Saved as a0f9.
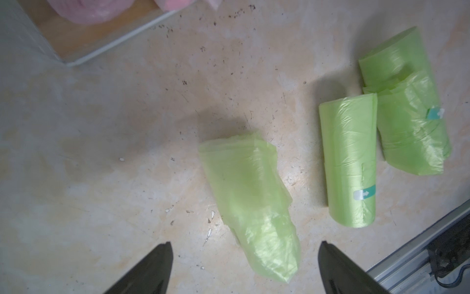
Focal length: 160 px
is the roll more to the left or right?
Right.
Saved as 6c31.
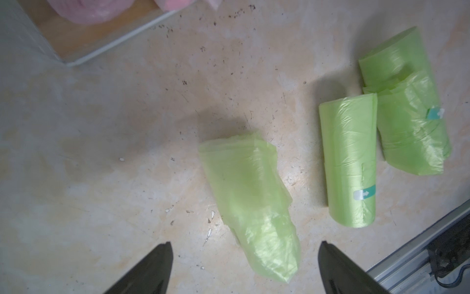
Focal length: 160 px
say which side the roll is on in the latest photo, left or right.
Right.
